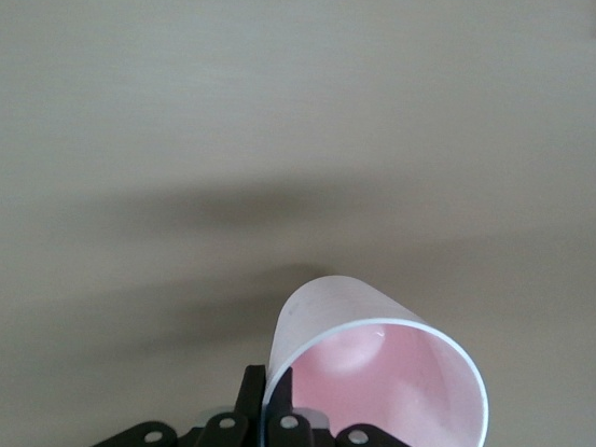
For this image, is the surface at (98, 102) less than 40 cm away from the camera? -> Yes.
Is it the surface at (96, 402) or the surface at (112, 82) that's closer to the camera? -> The surface at (112, 82) is in front.
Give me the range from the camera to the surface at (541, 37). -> 26.5 cm from the camera.
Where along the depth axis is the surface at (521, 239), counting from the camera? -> It's roughly 29.1 cm from the lens.
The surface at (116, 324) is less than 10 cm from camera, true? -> No.
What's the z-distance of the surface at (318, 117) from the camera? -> It's about 25.6 cm away.
